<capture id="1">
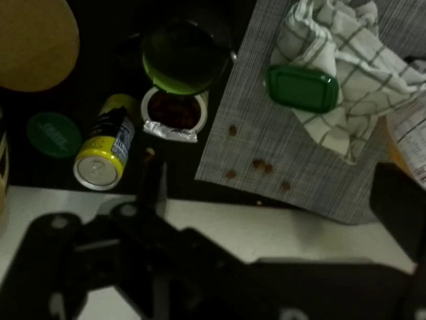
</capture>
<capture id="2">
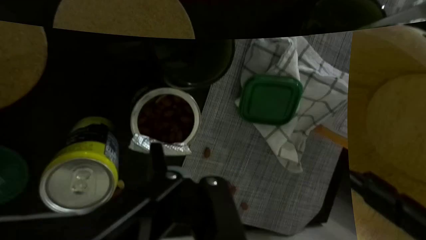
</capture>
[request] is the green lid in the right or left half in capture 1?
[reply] left
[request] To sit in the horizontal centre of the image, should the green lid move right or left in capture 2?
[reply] left
